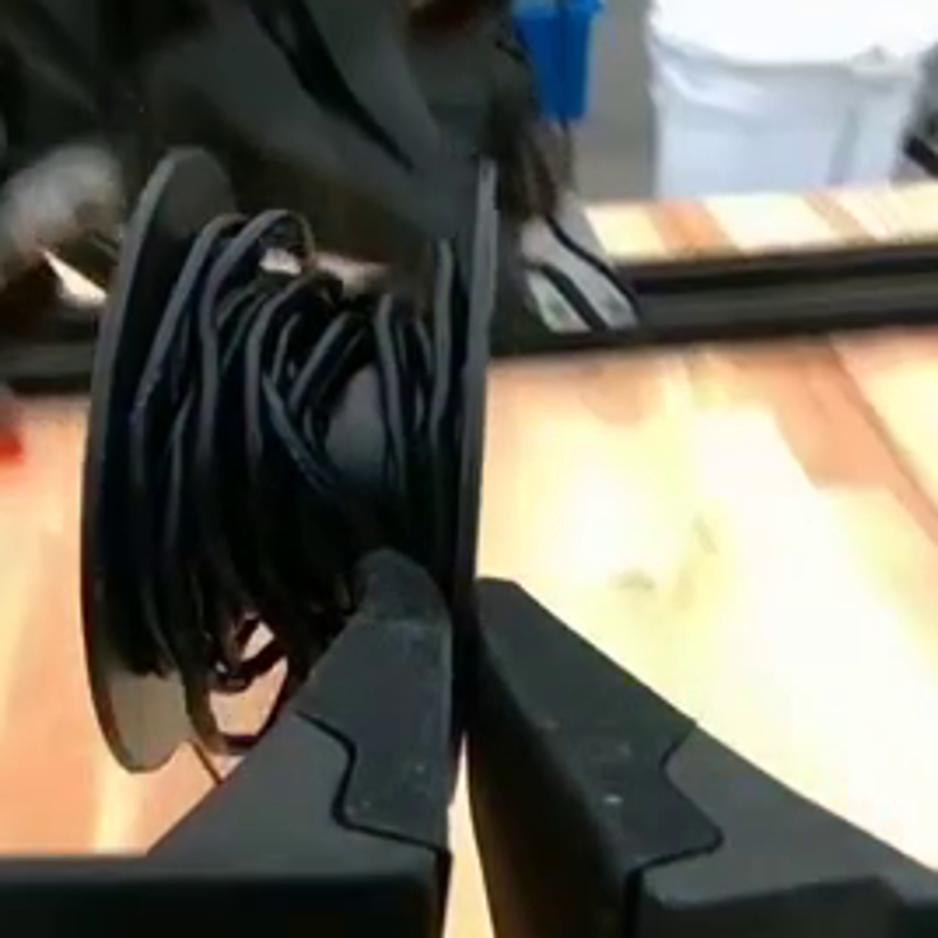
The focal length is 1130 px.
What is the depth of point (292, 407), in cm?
12.0
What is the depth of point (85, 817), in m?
0.396
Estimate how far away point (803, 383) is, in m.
0.584
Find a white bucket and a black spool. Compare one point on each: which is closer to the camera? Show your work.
White bucket: pixel (799, 40), depth ≈ 155.1 cm
Black spool: pixel (285, 425), depth ≈ 11.9 cm
Depths: 11.9 < 155.1
Answer: black spool
